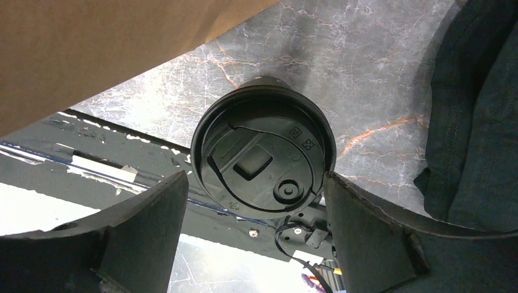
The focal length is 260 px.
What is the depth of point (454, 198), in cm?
24.5
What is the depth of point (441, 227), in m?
0.07
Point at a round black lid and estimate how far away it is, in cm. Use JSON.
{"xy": [263, 149], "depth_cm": 14.5}
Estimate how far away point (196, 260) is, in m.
0.35
